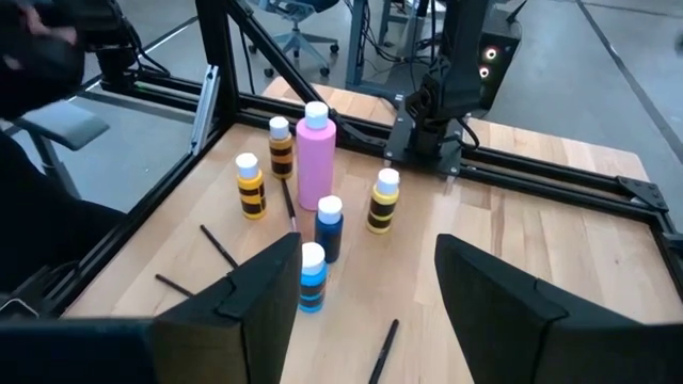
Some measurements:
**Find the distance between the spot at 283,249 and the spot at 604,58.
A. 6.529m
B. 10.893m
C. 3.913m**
C

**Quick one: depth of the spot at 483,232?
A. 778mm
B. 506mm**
B

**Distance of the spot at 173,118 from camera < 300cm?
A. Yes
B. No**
A

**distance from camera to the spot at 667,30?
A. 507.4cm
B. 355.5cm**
B

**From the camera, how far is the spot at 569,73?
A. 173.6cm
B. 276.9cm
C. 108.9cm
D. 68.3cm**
B

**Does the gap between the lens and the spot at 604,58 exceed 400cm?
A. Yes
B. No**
B

